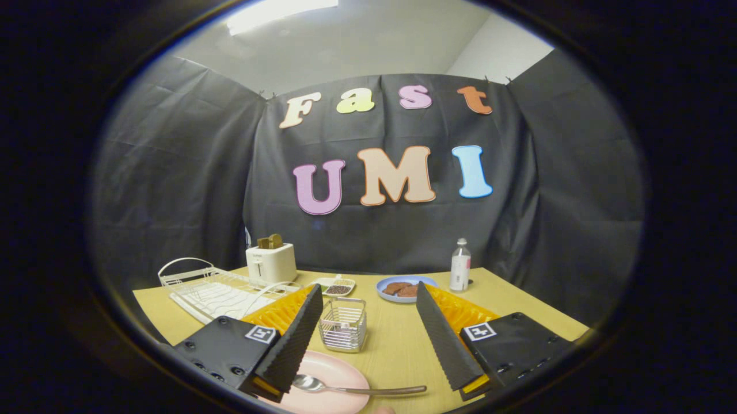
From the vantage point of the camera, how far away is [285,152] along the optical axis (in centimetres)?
101.1

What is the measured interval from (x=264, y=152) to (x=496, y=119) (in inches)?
56.30

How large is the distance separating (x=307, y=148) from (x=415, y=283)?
969 millimetres

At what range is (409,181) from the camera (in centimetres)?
87.3

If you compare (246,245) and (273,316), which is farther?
(246,245)

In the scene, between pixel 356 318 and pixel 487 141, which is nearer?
pixel 356 318

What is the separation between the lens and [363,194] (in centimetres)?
91.2

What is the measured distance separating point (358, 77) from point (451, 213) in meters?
1.17

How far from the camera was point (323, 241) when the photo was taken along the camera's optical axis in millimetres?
941

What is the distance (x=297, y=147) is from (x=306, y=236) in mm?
600

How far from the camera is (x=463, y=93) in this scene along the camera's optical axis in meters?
0.81

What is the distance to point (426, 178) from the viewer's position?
85.7 centimetres

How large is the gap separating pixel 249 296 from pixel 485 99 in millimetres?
1571

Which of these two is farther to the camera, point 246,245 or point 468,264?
point 246,245

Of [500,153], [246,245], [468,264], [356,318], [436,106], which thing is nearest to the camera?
[356,318]

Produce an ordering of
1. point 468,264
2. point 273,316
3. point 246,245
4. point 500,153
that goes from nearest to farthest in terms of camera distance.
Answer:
point 273,316 < point 468,264 < point 500,153 < point 246,245

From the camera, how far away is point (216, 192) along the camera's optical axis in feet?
2.71

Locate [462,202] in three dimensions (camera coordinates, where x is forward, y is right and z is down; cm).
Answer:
(81.0, 41.6, -6.7)

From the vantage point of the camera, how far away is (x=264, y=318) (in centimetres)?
7.8

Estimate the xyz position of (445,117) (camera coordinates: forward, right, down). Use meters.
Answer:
(0.839, 0.389, -0.603)

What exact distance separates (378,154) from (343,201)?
1.064 ft

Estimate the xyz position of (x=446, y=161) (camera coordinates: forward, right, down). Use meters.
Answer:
(0.841, 0.357, -0.299)

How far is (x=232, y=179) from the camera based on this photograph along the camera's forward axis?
919 millimetres
